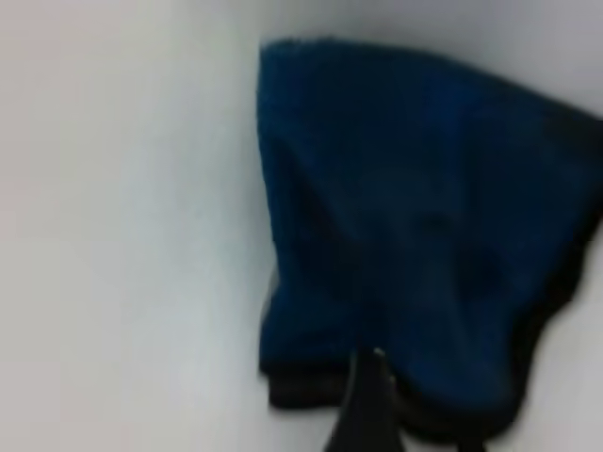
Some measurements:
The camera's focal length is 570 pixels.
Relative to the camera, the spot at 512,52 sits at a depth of 17.0 cm.
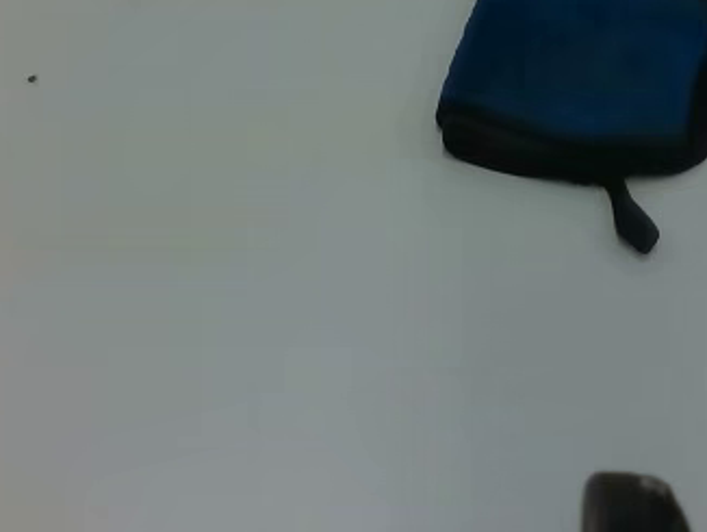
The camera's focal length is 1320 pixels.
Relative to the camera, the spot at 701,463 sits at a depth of 49.5 cm.
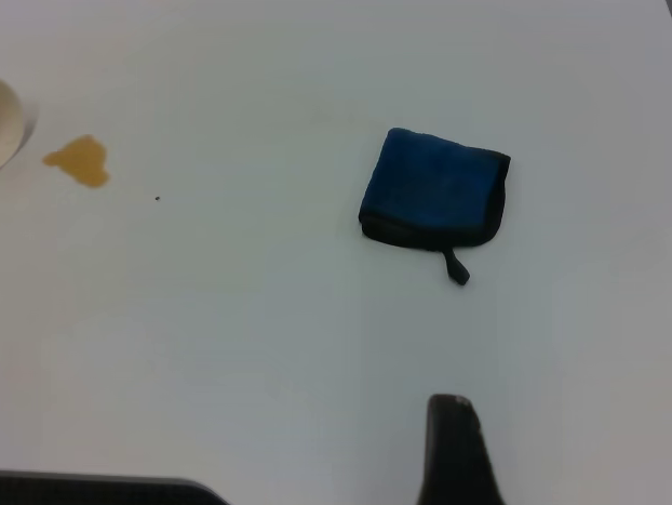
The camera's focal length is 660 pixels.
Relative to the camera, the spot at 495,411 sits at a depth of 48.5 cm.
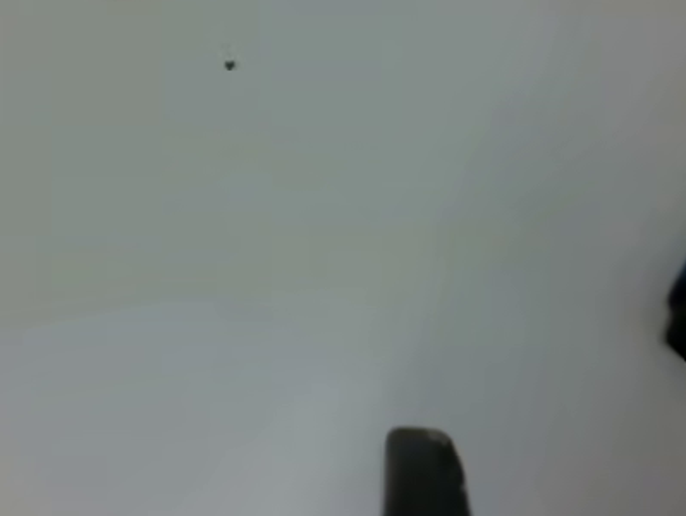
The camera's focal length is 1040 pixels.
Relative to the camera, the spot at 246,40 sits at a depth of 40.8 cm.
